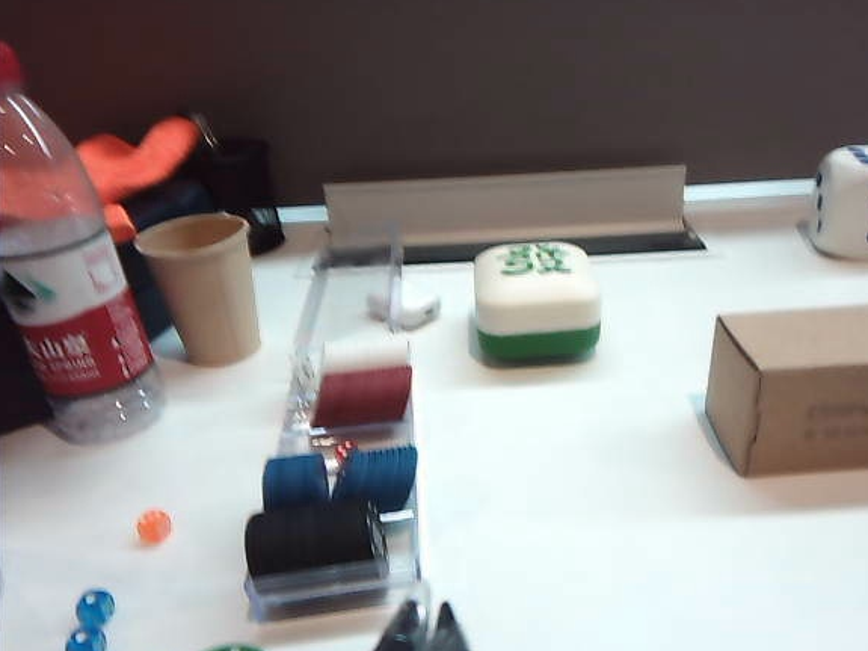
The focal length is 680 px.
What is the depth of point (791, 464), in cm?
36.4
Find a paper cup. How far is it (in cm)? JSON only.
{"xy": [198, 256], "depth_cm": 45.0}
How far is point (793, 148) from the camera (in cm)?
71.5
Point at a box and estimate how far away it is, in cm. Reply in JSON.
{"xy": [829, 387], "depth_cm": 34.2}
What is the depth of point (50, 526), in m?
0.364
